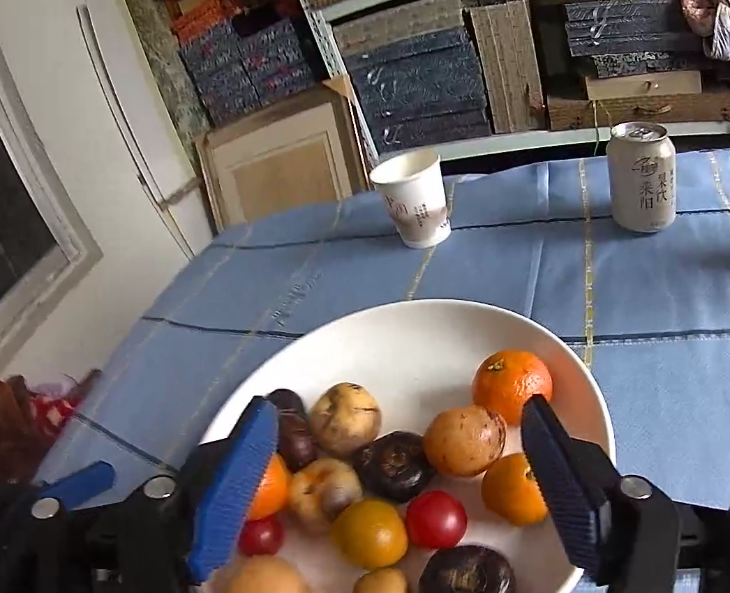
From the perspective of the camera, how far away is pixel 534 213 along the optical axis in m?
0.42

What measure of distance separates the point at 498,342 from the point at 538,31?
113.1 centimetres

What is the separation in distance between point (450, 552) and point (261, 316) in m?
0.33

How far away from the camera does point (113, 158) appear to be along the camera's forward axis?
122.3cm

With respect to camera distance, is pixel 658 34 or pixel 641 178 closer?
pixel 641 178

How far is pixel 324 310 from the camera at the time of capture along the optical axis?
0.42m

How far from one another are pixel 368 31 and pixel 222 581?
1.31 meters

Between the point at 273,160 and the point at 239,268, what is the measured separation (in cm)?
89.2

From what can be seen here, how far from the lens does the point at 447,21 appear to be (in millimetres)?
1013

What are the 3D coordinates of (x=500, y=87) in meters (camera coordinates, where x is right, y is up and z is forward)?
(0.378, 0.602, 1.088)

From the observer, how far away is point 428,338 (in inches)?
12.04

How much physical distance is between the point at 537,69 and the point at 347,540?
122.9cm

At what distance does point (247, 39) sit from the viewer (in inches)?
50.07

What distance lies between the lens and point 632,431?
0.20m

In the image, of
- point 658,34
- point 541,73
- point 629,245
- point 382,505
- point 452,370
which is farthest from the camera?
point 541,73

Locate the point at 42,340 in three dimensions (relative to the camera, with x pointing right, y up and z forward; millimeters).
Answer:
(-965, -130, 1010)

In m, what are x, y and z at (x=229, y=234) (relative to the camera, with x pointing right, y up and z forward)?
(-0.217, 0.099, 0.662)

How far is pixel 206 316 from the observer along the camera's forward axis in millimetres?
491

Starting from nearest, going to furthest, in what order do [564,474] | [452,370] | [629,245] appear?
1. [564,474]
2. [452,370]
3. [629,245]

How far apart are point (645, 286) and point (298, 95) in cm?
124.7

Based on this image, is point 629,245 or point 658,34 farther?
point 658,34

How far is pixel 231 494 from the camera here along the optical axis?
8.3 centimetres
